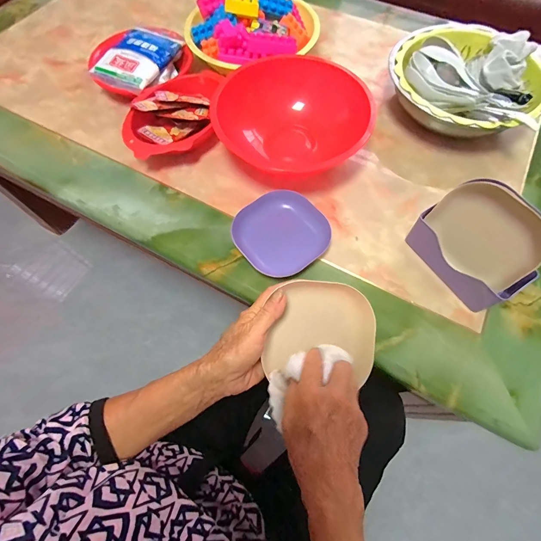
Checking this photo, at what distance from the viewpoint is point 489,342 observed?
40.4cm

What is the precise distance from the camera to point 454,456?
2.429ft

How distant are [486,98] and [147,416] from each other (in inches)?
25.74

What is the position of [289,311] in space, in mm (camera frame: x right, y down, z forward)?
(22, 48, 358)

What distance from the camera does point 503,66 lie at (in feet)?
1.721

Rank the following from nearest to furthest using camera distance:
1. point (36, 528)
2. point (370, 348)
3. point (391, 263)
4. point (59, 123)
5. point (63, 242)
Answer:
1. point (36, 528)
2. point (370, 348)
3. point (391, 263)
4. point (59, 123)
5. point (63, 242)

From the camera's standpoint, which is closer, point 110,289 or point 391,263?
point 391,263

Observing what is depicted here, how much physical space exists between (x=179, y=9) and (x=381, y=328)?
0.855 m

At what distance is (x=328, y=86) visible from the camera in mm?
502

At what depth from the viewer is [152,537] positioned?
0.253 metres

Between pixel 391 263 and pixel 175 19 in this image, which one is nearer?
pixel 391 263

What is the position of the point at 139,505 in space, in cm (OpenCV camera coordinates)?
(-11.2, 20.1, 26.5)

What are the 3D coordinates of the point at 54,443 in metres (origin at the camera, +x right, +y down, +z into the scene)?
(-0.204, 0.164, 0.294)

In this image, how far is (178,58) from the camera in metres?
0.619

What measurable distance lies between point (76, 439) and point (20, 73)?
741 millimetres

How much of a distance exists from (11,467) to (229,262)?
0.306 metres

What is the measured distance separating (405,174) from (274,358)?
15.06 inches

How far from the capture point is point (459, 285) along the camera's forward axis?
0.412 meters

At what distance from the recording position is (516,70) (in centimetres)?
52.9

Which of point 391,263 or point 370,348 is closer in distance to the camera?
point 370,348

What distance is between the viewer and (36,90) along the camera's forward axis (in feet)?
2.025

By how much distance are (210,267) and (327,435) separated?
277mm

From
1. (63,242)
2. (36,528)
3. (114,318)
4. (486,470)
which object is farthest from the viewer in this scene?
(63,242)
